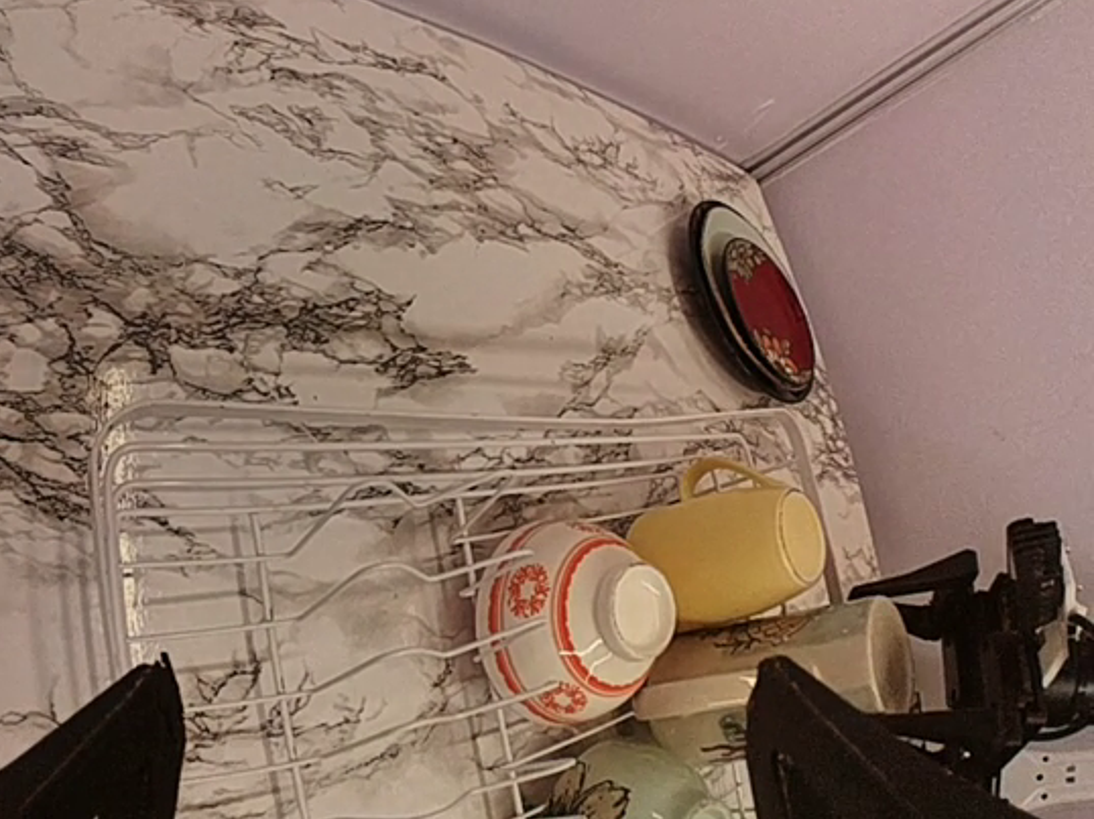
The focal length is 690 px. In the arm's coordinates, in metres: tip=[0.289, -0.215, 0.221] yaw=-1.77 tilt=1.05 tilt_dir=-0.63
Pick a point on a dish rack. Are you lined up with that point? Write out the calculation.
Dish rack: pixel (295, 551)
Where the gripper would land, going straight down: (164, 675)
Error right in the picture ≈ 0.046 m
Error up in the picture ≈ 0.058 m
Picture right, in the arm's axes = (cos(yaw), sin(yaw)) = (cos(-1.77), sin(-1.77)) = (-0.198, -0.980)
Picture up, in the arm's axes = (-sin(yaw), cos(yaw)) = (0.980, -0.198)
Move = error right × picture right + error up × picture up = 0.046 × (-0.198, -0.980) + 0.058 × (0.980, -0.198) = (0.048, -0.057) m
New position = tip + move = (0.289, -0.215) + (0.048, -0.057) = (0.337, -0.272) m
Length of the move = √(0.048² + (-0.057)²) = 0.075 m
Lined up (within 0.02 m)? 0.075 ≥ 0.02, so no
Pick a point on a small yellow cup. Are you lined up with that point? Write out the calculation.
Small yellow cup: pixel (739, 551)
Where the gripper would land, going straight down: (164, 675)
Error right in the picture ≈ 0.259 m
Error up in the picture ≈ 0.063 m
Picture right, in the arm's axes = (cos(yaw), sin(yaw)) = (cos(-1.77), sin(-1.77)) = (-0.198, -0.980)
Picture up, in the arm's axes = (-sin(yaw), cos(yaw)) = (0.980, -0.198)
Move = error right × picture right + error up × picture up = 0.259 × (-0.198, -0.980) + 0.063 × (0.980, -0.198) = (0.010, -0.266) m
New position = tip + move = (0.289, -0.215) + (0.010, -0.266) = (0.299, -0.481) m
Length of the move = √(0.010² + (-0.266)²) = 0.266 m
Lined up (within 0.02 m)? 0.266 ≥ 0.02, so no
